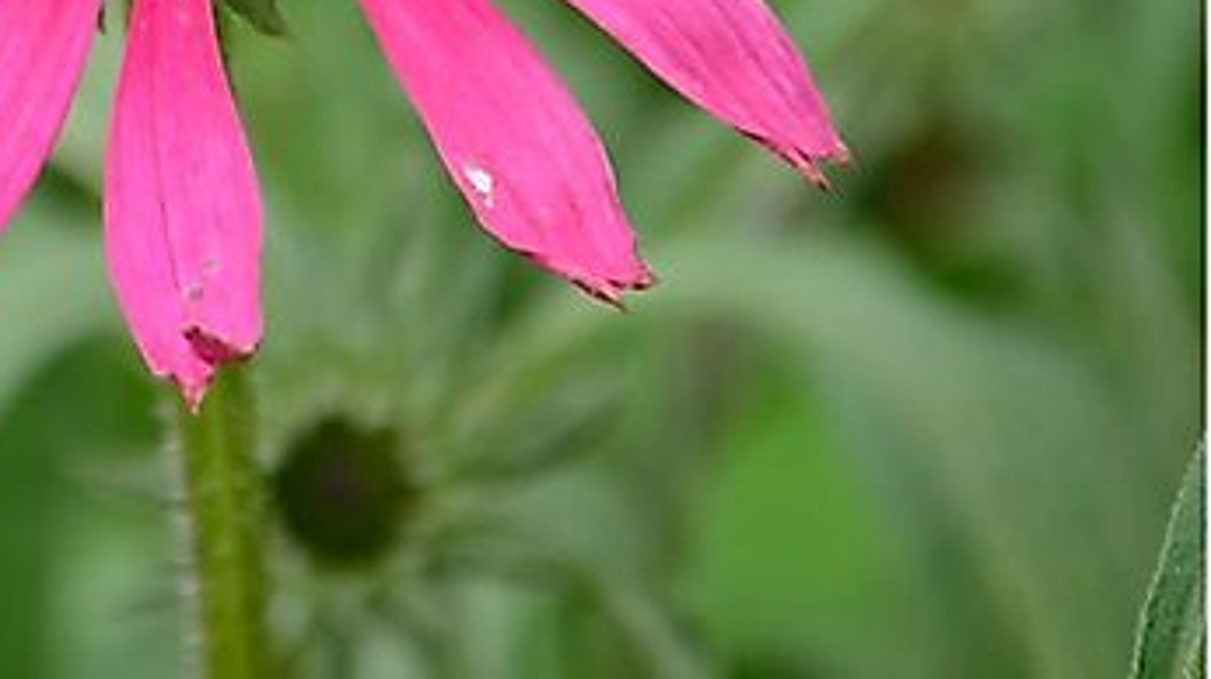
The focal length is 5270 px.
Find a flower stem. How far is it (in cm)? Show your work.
Pixel: (225, 530)
Endpoints: (218, 372), (236, 677)
Apparent size = sqrt((236 - 218)**2 + (677 - 372)**2) = 306 px
Real size ~ 1.7 cm
Distance = focal length * real size / apparent size = 5270 * 1.7 / 306 = 29.3 cm
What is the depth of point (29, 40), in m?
0.279
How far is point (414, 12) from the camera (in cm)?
28.5
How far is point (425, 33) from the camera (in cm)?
28.4
